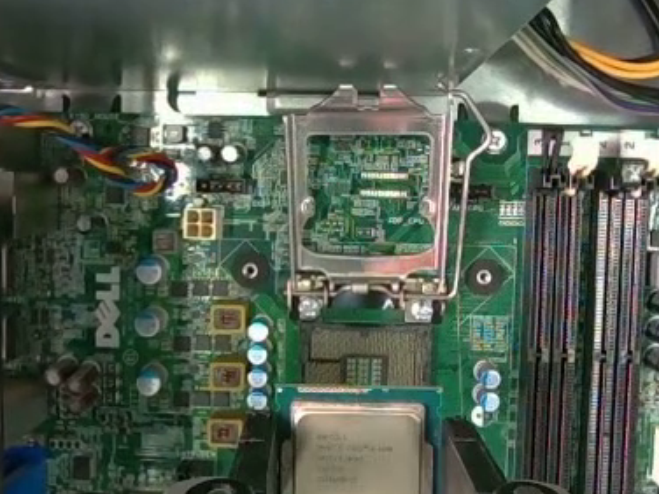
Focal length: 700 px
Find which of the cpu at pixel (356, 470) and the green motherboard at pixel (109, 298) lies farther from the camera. The green motherboard
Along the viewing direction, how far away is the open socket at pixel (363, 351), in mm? 223 millimeters
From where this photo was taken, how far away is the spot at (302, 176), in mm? 208 millimeters
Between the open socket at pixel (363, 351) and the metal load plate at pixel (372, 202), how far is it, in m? 0.048 meters
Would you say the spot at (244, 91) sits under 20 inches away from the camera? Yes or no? Yes
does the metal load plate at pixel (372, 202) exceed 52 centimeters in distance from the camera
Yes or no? No
